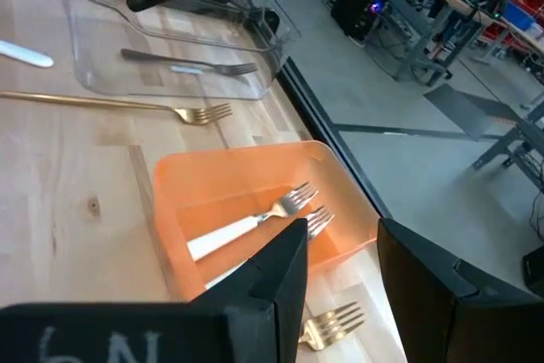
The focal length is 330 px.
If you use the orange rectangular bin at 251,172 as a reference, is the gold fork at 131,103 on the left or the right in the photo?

Left.

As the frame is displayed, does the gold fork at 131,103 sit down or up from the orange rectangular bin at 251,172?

Up.

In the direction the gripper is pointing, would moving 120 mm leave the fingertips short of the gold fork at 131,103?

Yes.

